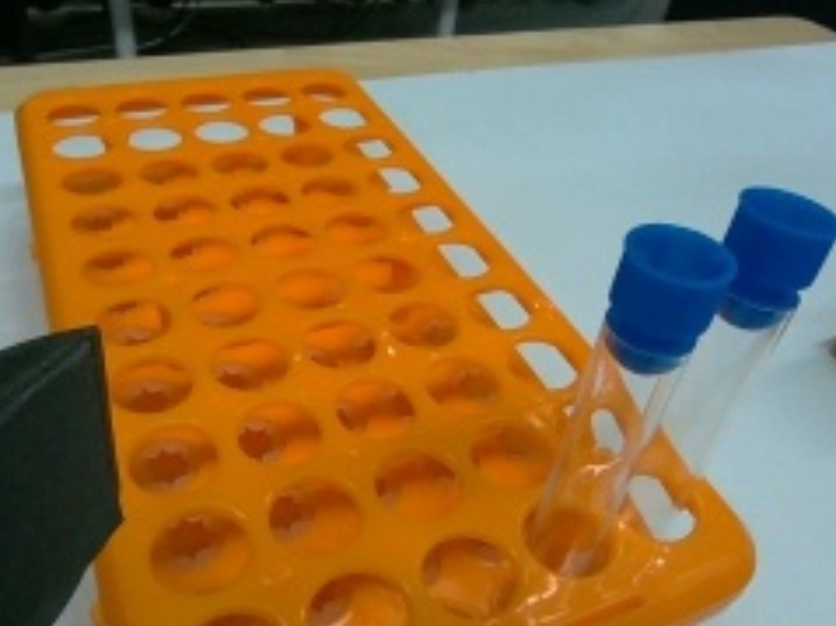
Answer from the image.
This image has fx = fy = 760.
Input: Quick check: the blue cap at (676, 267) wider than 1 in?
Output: No.
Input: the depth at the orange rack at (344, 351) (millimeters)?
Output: About 190 mm.
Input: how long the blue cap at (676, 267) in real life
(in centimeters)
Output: About 2.3 cm.
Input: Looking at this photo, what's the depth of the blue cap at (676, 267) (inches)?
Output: About 4.4 in.
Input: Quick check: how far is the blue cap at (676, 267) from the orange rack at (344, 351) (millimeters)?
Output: About 96 mm.
